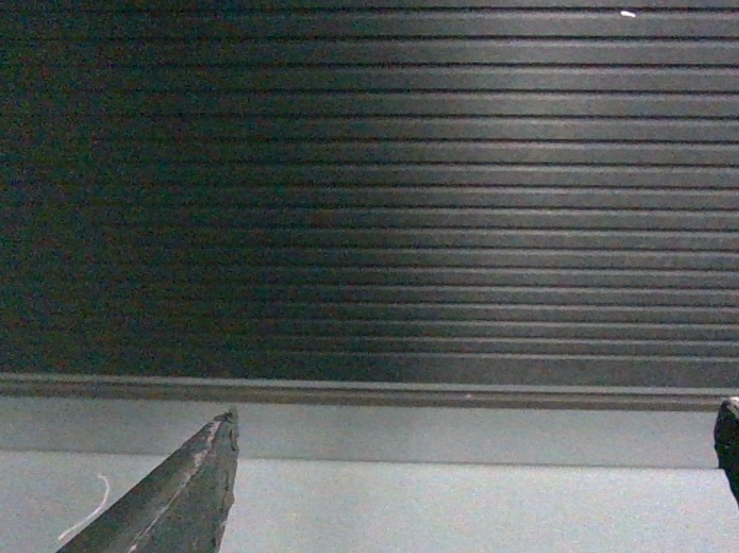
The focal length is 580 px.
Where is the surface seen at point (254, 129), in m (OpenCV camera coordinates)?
(-0.107, -0.138, 0.559)

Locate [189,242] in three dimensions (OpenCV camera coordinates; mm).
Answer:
(-185, -35, 619)

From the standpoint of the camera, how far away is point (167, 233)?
617 mm

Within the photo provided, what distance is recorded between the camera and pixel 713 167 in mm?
528

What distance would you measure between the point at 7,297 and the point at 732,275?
77.1 centimetres

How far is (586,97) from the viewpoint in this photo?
1.684ft

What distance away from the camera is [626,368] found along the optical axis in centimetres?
63.1

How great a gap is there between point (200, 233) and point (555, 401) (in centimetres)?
43.6

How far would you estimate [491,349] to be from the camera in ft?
2.099

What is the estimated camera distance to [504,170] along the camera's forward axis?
1.807ft

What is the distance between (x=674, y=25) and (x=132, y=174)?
1.692 feet

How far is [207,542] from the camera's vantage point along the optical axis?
0.089 metres

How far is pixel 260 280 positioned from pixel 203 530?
54.9 cm

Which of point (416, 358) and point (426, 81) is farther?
point (416, 358)

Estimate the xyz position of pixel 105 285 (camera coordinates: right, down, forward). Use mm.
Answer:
(-283, 11, 648)

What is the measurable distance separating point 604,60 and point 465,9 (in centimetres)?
12.9

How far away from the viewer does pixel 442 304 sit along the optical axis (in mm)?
624

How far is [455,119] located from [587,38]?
0.432ft

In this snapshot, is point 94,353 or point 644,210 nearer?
point 644,210

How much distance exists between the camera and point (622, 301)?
599mm
